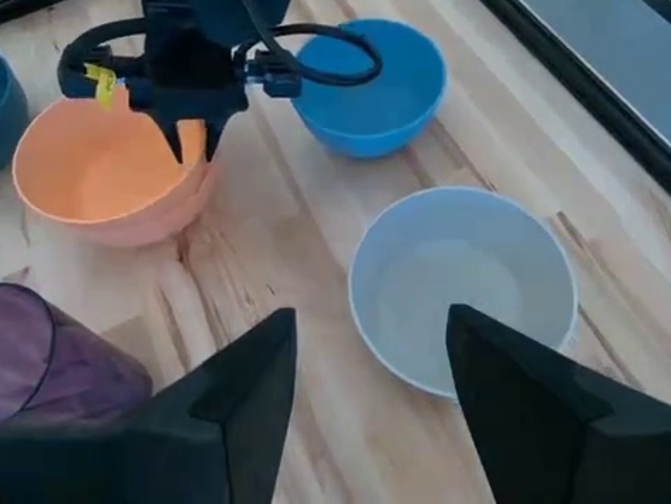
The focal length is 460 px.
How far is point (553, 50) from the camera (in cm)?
49.4
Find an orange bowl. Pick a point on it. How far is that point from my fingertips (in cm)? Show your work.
Where the fingertips would meet: pixel (381, 327), depth ≈ 10.9 cm
Orange bowl: pixel (103, 181), depth ≈ 46.6 cm
Ahead = object depth - fingertip depth = 46.6 - 10.9 = 35.7 cm
Right of the fingertips ≈ -24.8 cm
Down from the fingertips ≈ -8.6 cm
Straight-line distance = √(ahead² + right² + down²) = √(35.7² + (-24.8)² + (-8.6)²) = 44.3 cm
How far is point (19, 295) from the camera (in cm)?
27.8
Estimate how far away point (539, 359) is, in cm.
7.5
